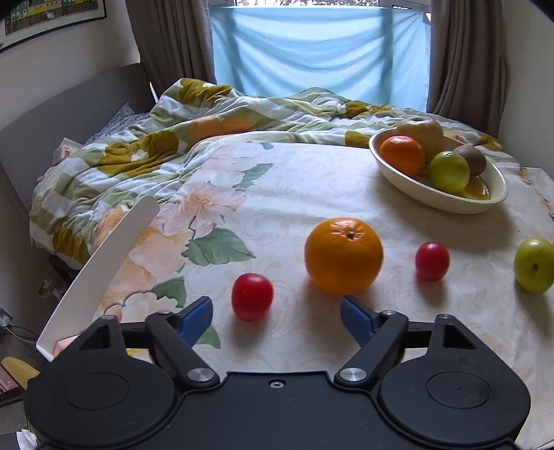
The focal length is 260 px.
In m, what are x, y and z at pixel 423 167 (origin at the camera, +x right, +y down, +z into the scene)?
(0.195, -0.099, 0.293)

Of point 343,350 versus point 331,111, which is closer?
point 343,350

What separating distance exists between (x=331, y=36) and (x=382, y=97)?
47.8 centimetres

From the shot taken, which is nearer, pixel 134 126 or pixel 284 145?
pixel 284 145

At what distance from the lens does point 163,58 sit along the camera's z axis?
1.150 meters

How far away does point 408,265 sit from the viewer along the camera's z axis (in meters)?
0.199

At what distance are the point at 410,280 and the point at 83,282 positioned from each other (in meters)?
0.273

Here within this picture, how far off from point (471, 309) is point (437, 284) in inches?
1.49

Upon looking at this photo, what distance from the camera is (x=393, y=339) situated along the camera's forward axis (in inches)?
3.02

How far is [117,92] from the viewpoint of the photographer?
41.28 inches

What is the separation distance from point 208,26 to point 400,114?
1.133 meters

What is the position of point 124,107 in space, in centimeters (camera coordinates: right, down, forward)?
(-84.3, -74.4, 110.5)

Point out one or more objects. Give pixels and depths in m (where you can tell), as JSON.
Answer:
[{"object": "rumpled floral quilt", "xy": [138, 152], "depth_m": 0.822}, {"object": "green apple", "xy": [534, 264]}, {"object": "large orange", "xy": [343, 255], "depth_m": 0.161}, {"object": "floral cloth", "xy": [277, 180], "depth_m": 0.309}, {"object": "red plum", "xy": [252, 296], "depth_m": 0.169}, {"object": "cream oval bowl", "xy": [432, 197], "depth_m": 0.224}]

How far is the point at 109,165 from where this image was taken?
29.19 inches

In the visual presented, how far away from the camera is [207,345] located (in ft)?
0.545

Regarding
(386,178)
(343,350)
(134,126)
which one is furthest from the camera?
(134,126)

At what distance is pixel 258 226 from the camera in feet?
0.822

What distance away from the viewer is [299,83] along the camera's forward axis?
134.0 centimetres
